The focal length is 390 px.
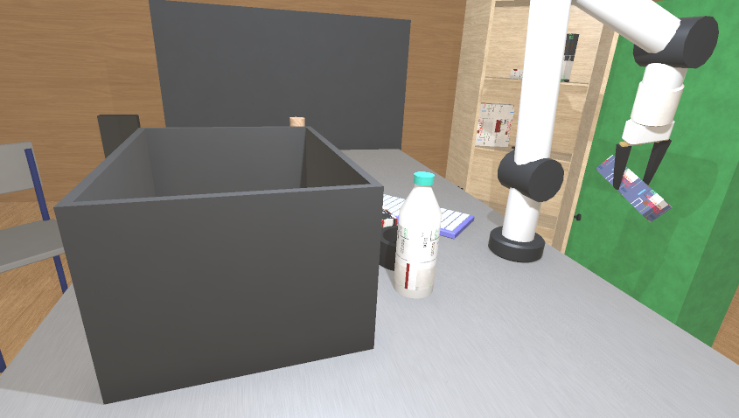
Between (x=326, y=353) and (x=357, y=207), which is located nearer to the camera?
(x=357, y=207)

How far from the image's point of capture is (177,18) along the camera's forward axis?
1.292 meters

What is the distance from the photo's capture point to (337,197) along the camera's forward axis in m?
0.415

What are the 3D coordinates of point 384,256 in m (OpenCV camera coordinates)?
(0.027, 0.085, 0.699)

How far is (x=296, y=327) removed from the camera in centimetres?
45.5

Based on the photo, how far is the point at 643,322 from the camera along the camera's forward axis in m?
0.589

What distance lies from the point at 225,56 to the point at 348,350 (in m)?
1.223

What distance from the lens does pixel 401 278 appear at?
61.7 cm

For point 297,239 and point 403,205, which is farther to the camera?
point 403,205

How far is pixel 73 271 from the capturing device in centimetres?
35.4

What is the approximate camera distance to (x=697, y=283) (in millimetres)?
1747

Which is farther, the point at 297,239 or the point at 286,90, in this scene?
the point at 286,90

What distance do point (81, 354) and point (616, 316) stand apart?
734 mm

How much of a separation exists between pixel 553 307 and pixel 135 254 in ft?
1.882

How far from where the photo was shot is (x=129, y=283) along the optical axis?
374 millimetres

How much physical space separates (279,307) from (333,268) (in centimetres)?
7.4

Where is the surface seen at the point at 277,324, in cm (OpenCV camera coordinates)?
(-10.4, 13.2, 44.6)
